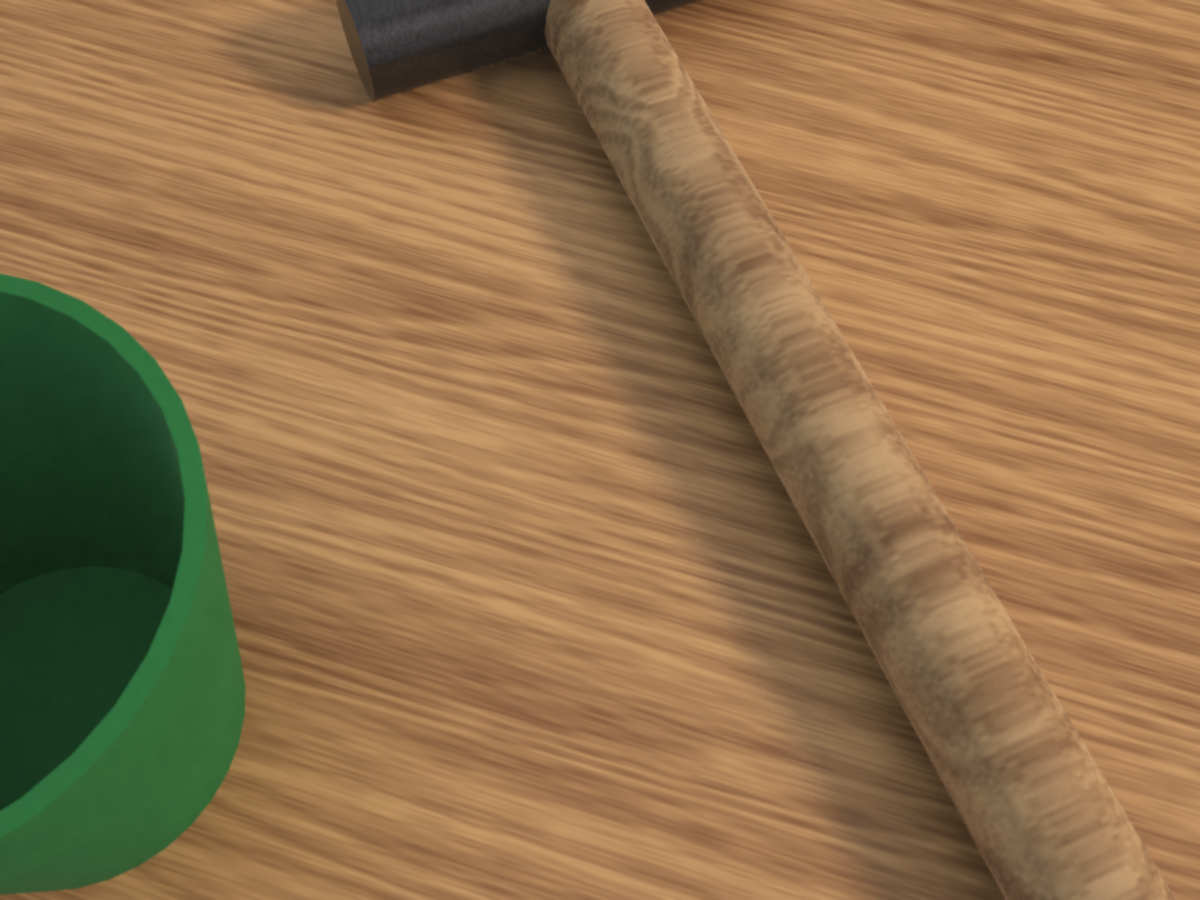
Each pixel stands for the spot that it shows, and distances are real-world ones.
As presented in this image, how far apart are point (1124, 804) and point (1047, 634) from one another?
0.034m

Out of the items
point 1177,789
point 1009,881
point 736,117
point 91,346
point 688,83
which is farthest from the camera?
point 736,117

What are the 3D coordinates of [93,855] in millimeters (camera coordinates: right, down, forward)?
(-78, 62, 200)

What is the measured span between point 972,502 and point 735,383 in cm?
5.5

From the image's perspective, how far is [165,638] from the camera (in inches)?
6.58

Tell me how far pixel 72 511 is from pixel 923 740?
0.528 feet

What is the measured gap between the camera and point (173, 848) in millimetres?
235

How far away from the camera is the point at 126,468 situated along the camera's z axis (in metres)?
0.220

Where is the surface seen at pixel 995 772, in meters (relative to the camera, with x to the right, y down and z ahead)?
(0.067, 0.055, 0.220)

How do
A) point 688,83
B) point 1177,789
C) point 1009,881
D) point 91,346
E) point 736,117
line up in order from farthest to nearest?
point 736,117 > point 688,83 > point 1177,789 > point 1009,881 > point 91,346

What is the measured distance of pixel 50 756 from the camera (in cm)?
23.8

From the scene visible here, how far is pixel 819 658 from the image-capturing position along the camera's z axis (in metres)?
0.253

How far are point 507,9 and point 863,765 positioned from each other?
184mm

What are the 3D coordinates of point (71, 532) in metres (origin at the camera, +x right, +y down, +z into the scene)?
(-0.100, 0.016, 0.245)

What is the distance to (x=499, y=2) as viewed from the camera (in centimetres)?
29.8

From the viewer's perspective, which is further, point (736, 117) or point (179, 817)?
point (736, 117)

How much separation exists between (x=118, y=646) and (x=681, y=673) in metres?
0.108

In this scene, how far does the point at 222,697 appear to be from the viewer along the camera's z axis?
21.2 centimetres

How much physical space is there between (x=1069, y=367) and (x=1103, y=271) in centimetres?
2.8

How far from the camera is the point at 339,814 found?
0.238 m

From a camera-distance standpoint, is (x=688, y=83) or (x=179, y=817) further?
(x=688, y=83)

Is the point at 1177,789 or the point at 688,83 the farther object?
the point at 688,83

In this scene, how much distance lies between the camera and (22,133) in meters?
0.308
